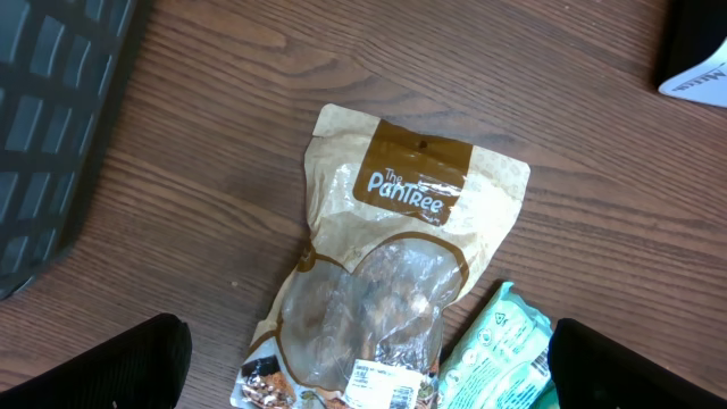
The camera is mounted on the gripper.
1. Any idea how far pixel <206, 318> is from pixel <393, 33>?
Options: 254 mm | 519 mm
254 mm
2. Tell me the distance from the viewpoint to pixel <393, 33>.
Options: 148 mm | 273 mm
273 mm
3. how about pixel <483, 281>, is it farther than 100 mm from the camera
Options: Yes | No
Yes
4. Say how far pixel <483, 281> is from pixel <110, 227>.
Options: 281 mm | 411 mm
281 mm
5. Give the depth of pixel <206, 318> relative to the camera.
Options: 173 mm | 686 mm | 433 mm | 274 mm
274 mm
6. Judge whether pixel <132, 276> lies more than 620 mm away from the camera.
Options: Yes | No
No
